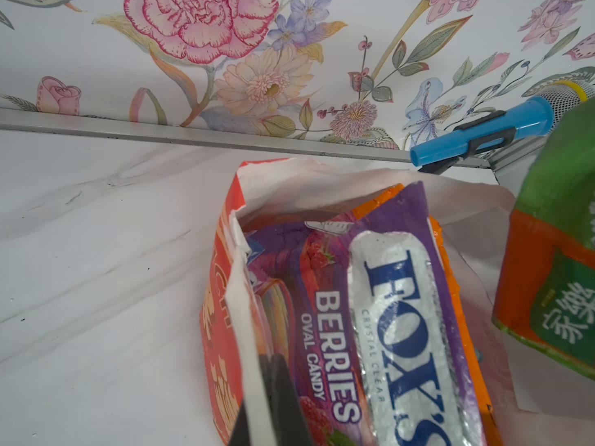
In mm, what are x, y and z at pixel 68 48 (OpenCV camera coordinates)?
(-254, -181, 276)

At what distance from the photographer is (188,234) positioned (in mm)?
341

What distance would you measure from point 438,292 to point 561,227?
6.4 centimetres

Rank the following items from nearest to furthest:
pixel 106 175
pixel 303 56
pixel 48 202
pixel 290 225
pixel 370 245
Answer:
pixel 370 245 < pixel 290 225 < pixel 48 202 < pixel 106 175 < pixel 303 56

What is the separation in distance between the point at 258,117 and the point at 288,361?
39.0cm

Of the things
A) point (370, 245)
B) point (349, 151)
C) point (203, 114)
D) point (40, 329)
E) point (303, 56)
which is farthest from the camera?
point (349, 151)

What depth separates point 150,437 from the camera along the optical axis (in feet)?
0.848

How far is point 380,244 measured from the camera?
0.407 feet

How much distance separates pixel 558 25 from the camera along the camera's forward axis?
432 mm

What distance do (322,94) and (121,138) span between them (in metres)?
0.305

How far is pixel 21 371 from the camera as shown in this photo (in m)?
0.231

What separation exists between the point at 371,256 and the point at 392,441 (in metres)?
0.070

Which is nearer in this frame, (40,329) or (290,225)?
(290,225)

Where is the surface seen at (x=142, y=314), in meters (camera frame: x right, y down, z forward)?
(-0.171, 0.094, 0.289)

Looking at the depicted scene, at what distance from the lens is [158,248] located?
31.9 cm

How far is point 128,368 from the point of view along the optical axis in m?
0.268

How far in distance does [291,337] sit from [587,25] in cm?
62.0

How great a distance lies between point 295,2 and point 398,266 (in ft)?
1.037

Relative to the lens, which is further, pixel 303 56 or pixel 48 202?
pixel 303 56

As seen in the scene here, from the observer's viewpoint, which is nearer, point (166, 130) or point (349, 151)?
point (166, 130)

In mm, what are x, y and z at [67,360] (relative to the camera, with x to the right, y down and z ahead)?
(-223, 124, 248)

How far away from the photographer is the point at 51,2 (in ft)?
0.782

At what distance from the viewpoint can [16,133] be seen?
11.56 inches
